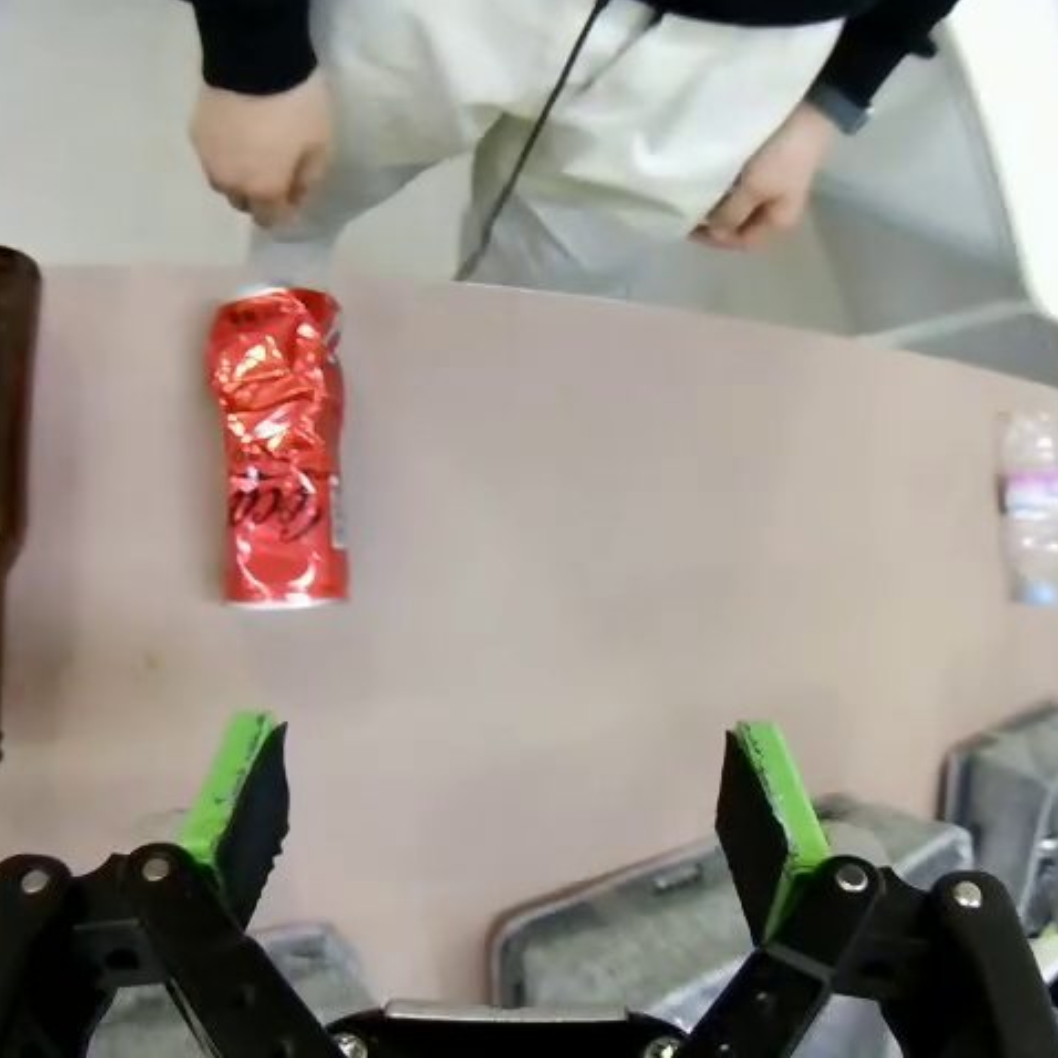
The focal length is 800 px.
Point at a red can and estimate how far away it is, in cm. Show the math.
Position in the image: (275, 372)
Opposite edges: (270, 288), (288, 606)
Size in the image = sqrt((288 - 270)^2 + (606 - 288)^2) = 319 px
Physical size: about 12.7 cm
Distance from the camera = focal length * physical size / size in the image = 800 * 12.7 / 319 = 31.8 cm
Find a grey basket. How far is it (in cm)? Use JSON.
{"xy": [1048, 791], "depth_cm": 44.4}
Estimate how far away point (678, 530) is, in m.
0.433
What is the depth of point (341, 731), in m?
0.353
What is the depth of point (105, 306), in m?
0.322
